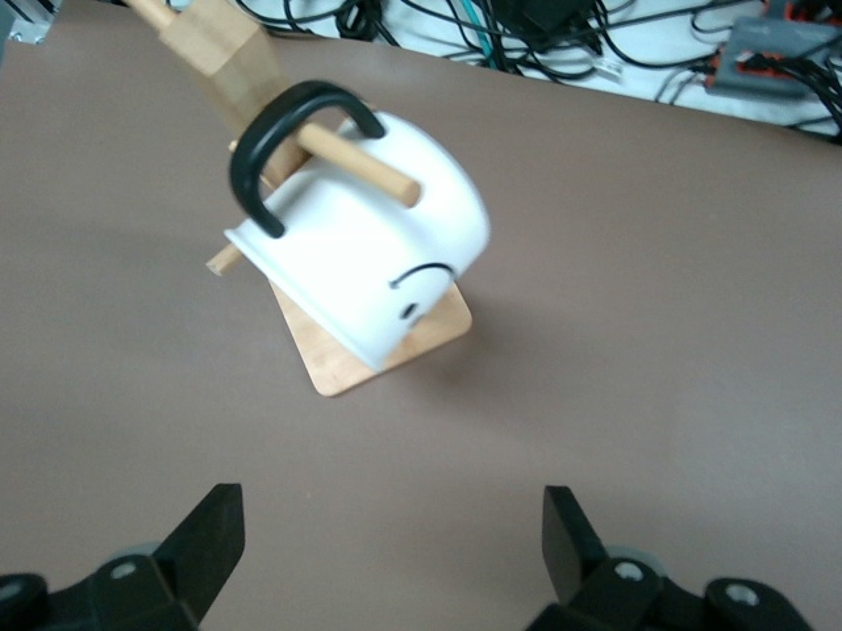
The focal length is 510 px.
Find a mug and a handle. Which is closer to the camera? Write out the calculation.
Mug: at (366, 263), depth ≈ 20.1 cm
Handle: at (294, 105), depth ≈ 17.5 cm
Comparison: 17.5 < 20.1
Closer to the camera: handle
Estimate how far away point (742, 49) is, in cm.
49.3
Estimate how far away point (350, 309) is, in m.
0.20
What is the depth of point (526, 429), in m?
0.47
